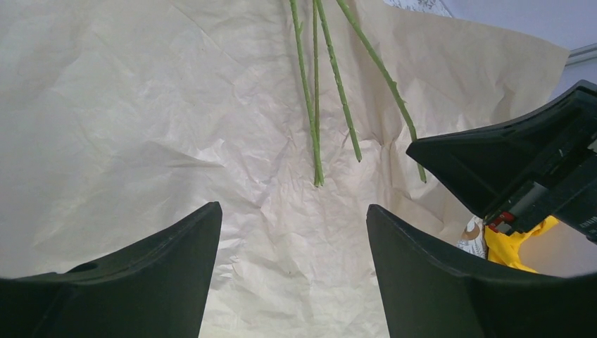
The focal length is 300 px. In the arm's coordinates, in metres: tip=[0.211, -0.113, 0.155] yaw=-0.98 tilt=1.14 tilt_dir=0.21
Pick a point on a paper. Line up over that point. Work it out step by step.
Paper: pixel (154, 124)
Going straight down, the gripper lands at: (192, 210)
Gap right in the image ≈ -0.035 m
Gap up in the image ≈ 0.070 m
Image right, in the arm's axes = (cos(yaw), sin(yaw)) = (cos(-0.98), sin(-0.98)) = (0.557, -0.830)
Image up, in the arm's axes = (-sin(yaw), cos(yaw)) = (0.830, 0.557)
Move = gap right * image right + gap up * image up = -0.035 * (0.557, -0.830) + 0.070 * (0.830, 0.557) = (0.039, 0.068) m
New position = tip + move = (0.211, -0.113) + (0.039, 0.068) = (0.250, -0.045) m
Length of the move = sqrt(0.039^2 + 0.068^2) = 0.078 m
Lined up already (within 0.02 m)? 0.078 >= 0.02, so no
